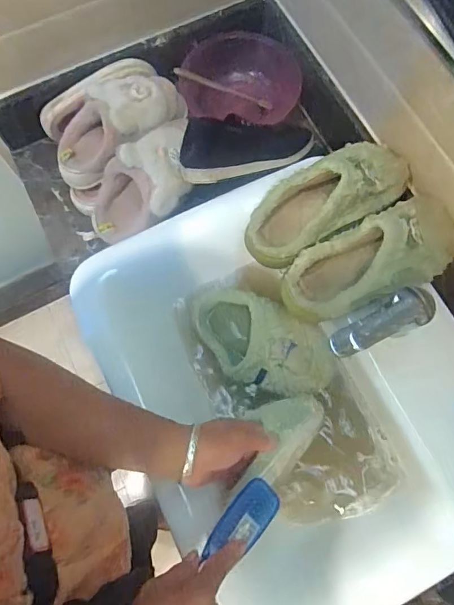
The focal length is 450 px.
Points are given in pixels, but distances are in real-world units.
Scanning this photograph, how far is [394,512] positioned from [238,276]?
367mm

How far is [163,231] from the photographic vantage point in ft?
2.04

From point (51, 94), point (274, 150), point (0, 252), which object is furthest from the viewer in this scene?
point (0, 252)

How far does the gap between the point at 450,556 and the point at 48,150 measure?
0.82m

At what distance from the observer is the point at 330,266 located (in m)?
0.58

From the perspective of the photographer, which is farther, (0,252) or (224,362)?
(0,252)

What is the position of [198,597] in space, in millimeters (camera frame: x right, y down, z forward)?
(-22, 226, 341)

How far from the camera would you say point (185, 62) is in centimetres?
74.3

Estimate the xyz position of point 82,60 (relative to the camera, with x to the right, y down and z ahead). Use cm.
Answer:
(-22.0, -36.9, 67.9)

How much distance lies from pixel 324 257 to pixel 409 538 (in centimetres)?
34.9

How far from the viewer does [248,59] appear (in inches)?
29.61

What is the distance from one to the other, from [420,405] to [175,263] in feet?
1.23

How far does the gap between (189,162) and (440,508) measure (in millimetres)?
525

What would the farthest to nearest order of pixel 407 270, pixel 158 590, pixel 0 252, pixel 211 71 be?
pixel 0 252 > pixel 211 71 > pixel 407 270 > pixel 158 590

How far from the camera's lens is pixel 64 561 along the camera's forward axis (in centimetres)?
33.2

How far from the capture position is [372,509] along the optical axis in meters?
0.56

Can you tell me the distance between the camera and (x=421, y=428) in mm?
556

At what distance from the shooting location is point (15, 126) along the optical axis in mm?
710

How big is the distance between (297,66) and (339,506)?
669 millimetres

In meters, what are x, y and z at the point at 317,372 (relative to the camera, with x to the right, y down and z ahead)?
(0.126, 0.097, 0.619)

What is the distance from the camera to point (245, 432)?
1.557ft

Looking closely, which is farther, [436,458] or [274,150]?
[274,150]

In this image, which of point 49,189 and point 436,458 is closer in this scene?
point 436,458
